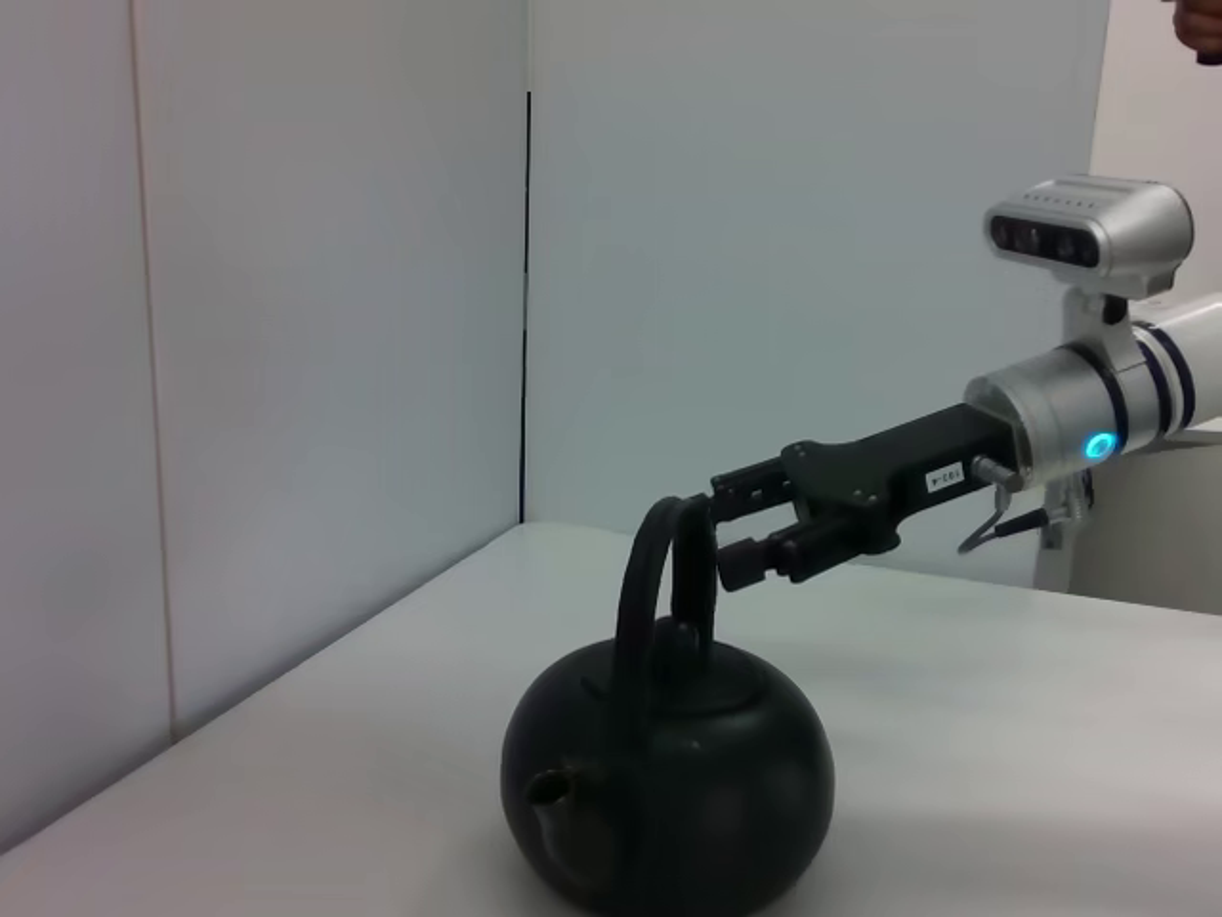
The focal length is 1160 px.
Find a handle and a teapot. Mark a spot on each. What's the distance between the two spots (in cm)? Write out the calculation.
Handle: pixel (680, 524), depth ≈ 46.0 cm
Teapot: pixel (669, 784), depth ≈ 42.0 cm
Difference in the image plane ≈ 9.2 cm
Depth difference = 46.0 − 42.0 = 4.0 cm
Straight-line distance = √(difference in the image plane² + depth difference²) = √(9.2² + 4.0²) = 10.0 cm
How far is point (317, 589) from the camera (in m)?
0.696
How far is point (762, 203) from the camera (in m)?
0.842
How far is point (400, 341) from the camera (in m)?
0.746
